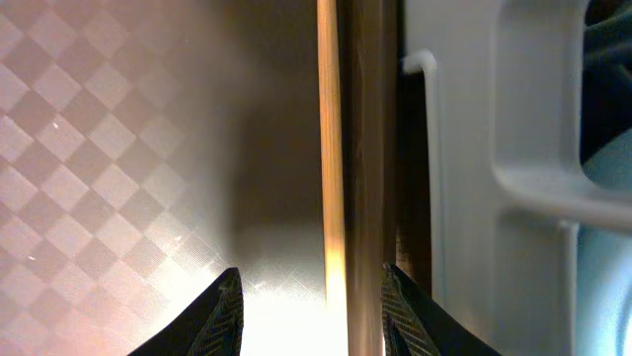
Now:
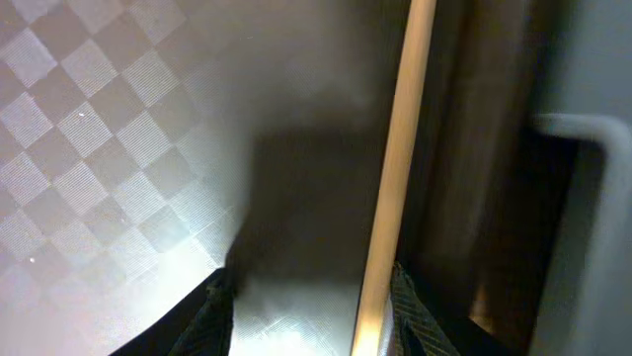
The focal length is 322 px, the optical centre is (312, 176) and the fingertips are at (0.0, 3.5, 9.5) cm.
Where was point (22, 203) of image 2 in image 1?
[15, 210]
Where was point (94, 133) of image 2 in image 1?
[69, 139]
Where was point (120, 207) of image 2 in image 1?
[103, 197]
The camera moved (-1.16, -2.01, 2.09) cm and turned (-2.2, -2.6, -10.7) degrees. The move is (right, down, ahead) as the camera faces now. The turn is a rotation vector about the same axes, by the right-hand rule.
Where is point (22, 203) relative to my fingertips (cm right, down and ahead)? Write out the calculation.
Same point in image 1: (15, 210)
Lens distortion: small
Without the rotation = (15, 210) rotated by (2.2, 2.6, 10.7) degrees = (41, 144)
Disparity in y = 144 - 203 = -59 px
Pixels from centre = 144 - 176 = -32 px
Depth = (focal length · move down - pixels from centre · move ahead) / disparity = (322 · (-2.01) - (-32) · 2.09) / (-59) = (-647.22 - (-66.88)) / (-59) = -580.34 / (-59) = 9.8 cm
Right of the camera = (x - centre x) · depth / focal length = (22 - 312) · 9.8 / 322 = -8.8 cm
Down from the camera = (y - centre y) · depth / focal length = (203 - 176) · 9.8 / 322 = 0.8 cm
Offset = (right, down, depth) - fingertips = (-8.8, 0.8, 9.8) - (0.0, 3.5, 9.5) = (-8.8, -2.7, 0.3) cm
Between the fingers? no
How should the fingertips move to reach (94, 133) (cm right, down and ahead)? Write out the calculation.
Same point in image 1: (69, 139)
Lens distortion: small
Without the rotation = (69, 139) rotated by (2.2, 2.6, 10.7) degrees = (101, 86)
Disparity in y = 86 - 133 = -47 px
Pixels from centre = 86 - 176 = -90 px
Depth = (focal length · move down - pixels from centre · move ahead) / disparity = (322 · (-2.01) - (-90) · 2.09) / (-47) = (-647.22 - (-188.1)) / (-47) = -459.12 / (-47) = 9.8 cm
Right of the camera = (x - centre x) · depth / focal length = (94 - 312) · 9.8 / 322 = -6.6 cm
Down from the camera = (y - centre y) · depth / focal length = (133 - 176) · 9.8 / 322 = -1.3 cm
Offset = (right, down, depth) - fingertips = (-6.6, -1.3, 9.8) - (0.0, 3.5, 9.5) = (-6.6, -4.8, 0.3) cm
Between the fingers? no
